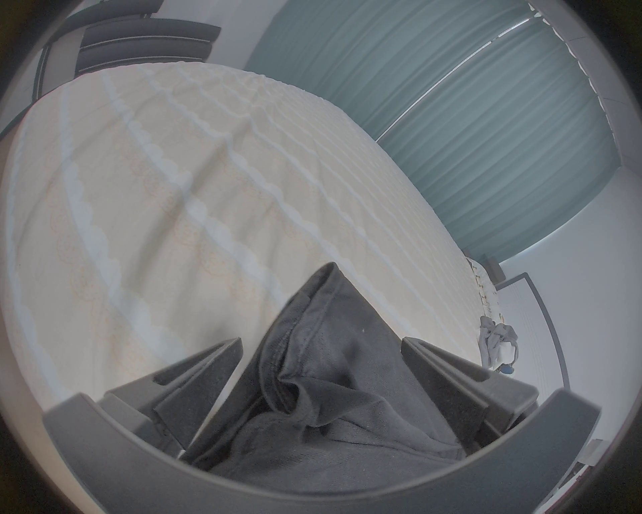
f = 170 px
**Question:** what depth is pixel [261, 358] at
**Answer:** 3.6 in

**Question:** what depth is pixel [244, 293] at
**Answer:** 4.3 in

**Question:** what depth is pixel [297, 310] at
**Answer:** 4.7 in

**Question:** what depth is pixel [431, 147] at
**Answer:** 43.0 in

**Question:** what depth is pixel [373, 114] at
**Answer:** 44.2 in

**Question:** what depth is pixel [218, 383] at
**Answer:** 2.4 in

